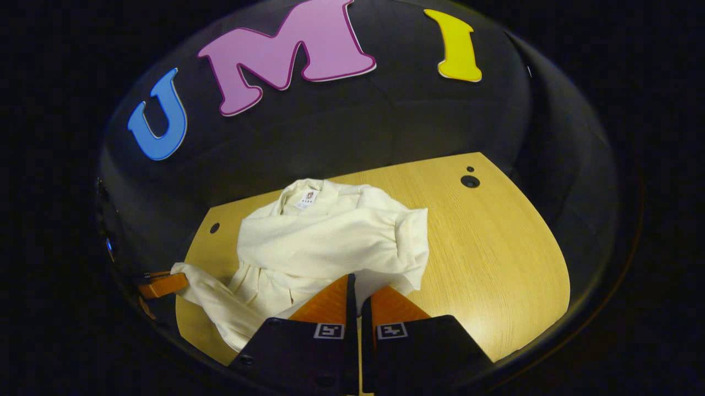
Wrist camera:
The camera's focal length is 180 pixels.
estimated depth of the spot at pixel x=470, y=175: 41.7 cm.
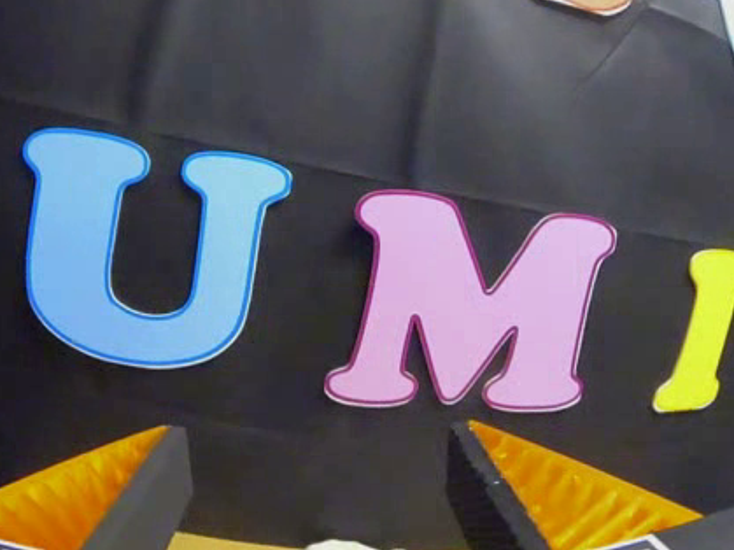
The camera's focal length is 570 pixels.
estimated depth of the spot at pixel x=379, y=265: 70.6 cm.
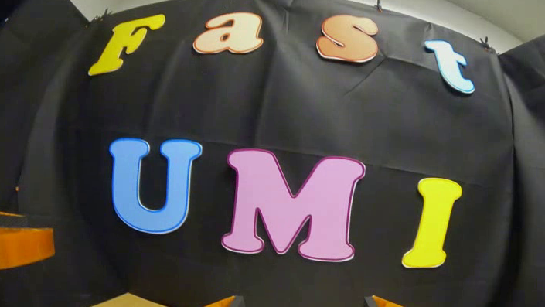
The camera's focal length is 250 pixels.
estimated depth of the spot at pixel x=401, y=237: 58.3 cm.
